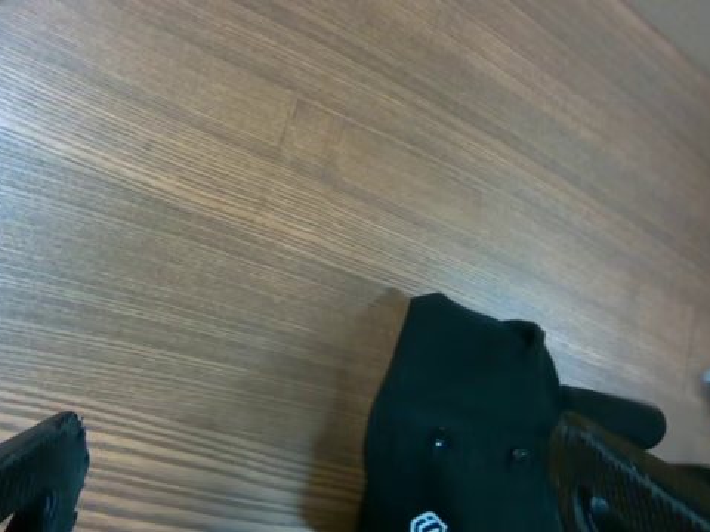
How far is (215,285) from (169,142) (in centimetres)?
9.0

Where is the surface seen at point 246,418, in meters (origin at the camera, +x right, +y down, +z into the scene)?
(-0.066, 0.093, 0.286)

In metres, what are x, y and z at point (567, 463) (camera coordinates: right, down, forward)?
(0.039, 0.037, 0.092)

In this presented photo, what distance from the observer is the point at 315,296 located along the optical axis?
1.041 feet

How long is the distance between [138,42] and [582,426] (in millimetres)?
301

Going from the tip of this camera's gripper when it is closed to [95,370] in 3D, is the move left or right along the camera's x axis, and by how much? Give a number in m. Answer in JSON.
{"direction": "left", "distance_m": 0.133}

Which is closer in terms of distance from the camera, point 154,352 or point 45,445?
point 45,445

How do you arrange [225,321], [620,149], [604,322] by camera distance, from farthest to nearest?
1. [620,149]
2. [604,322]
3. [225,321]

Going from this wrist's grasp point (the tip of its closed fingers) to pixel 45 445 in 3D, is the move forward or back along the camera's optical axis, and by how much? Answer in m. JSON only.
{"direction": "back", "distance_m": 0.017}

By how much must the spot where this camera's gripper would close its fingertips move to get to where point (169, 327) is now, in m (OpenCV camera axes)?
(-0.100, 0.001, 0.175)

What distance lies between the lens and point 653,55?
1.785 ft

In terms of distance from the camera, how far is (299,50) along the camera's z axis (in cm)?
33.0

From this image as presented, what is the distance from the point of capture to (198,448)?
0.271 m

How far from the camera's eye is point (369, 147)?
350 mm

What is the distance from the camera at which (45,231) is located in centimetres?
24.3

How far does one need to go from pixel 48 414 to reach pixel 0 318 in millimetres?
55

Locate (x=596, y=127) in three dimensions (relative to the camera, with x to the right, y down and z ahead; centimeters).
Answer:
(23.5, -13.5, 48.3)

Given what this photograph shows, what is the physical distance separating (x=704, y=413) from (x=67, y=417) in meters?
0.618

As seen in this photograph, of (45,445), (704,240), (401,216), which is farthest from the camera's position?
(704,240)

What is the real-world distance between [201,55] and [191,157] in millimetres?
67

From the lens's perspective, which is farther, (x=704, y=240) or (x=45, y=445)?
(x=704, y=240)

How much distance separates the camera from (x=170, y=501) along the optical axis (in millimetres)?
261

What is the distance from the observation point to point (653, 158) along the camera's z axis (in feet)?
1.720

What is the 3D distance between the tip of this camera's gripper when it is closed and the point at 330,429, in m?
0.230

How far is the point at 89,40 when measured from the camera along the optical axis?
0.263 metres

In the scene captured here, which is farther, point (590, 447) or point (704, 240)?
point (704, 240)

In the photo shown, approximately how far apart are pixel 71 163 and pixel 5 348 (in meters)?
0.103
